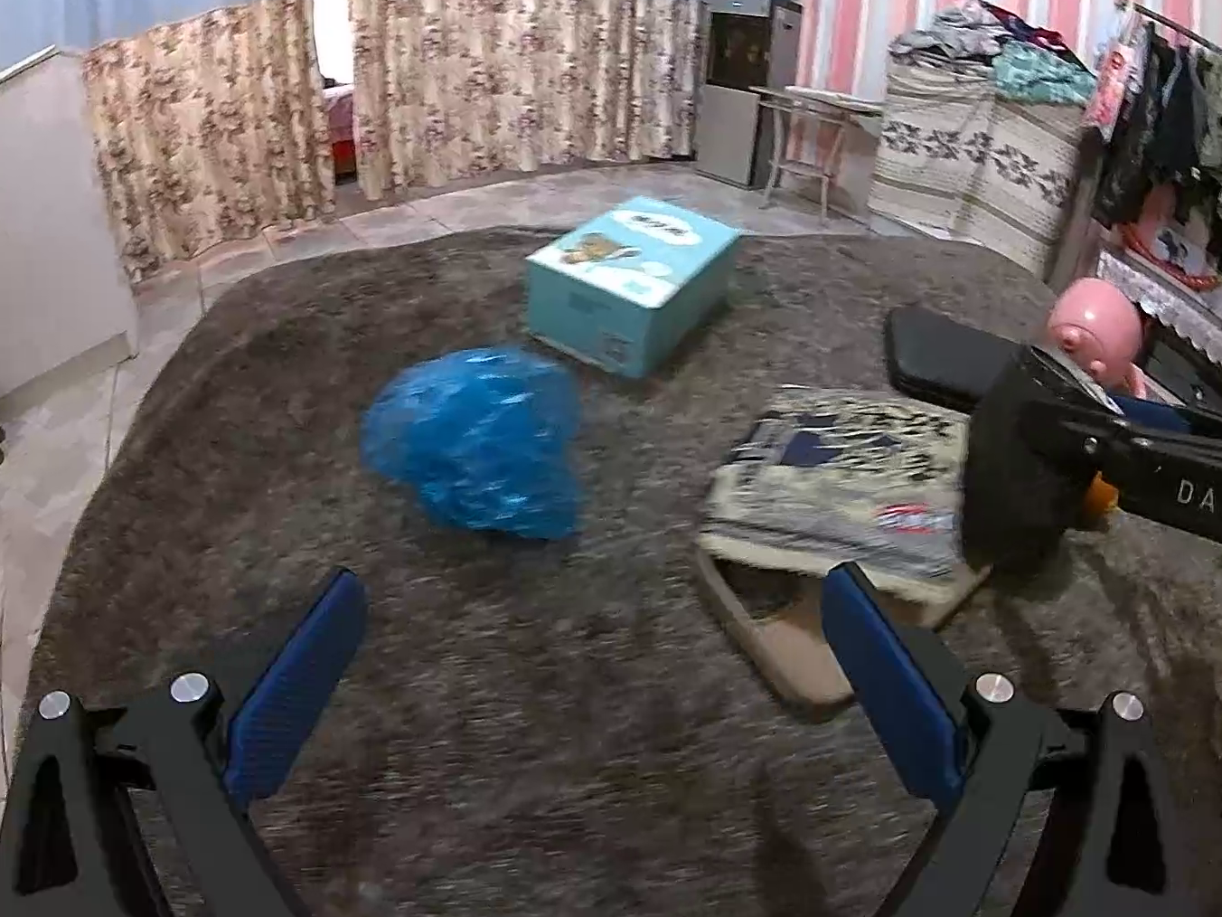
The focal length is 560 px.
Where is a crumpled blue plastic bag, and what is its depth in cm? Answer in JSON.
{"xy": [479, 455], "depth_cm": 16.5}
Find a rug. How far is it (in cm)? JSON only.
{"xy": [545, 788], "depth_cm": 12.2}
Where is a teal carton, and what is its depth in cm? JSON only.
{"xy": [632, 281], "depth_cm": 25.2}
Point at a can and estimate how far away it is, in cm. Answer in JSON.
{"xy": [1016, 472], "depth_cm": 16.4}
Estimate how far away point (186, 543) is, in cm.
16.9
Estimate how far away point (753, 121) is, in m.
2.347
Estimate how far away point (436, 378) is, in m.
0.169
